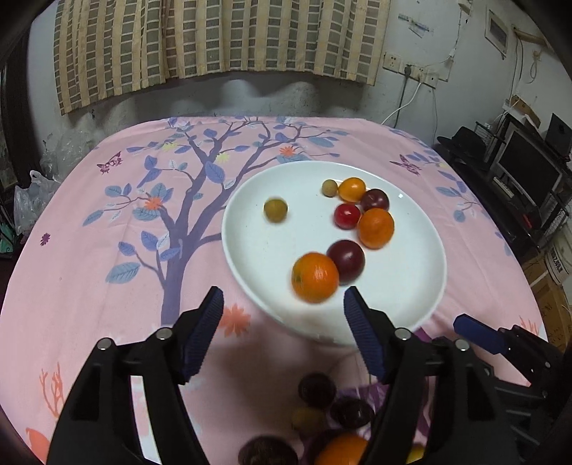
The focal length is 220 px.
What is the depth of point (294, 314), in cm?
17.8
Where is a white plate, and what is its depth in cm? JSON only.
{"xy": [402, 280], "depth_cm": 21.6}
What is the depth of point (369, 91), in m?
0.785
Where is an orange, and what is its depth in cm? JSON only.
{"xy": [314, 272], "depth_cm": 17.2}
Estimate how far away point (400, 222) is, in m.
0.271
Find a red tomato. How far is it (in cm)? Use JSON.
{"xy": [346, 215], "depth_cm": 24.4}
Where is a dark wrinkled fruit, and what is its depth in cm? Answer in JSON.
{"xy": [316, 390], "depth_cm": 12.9}
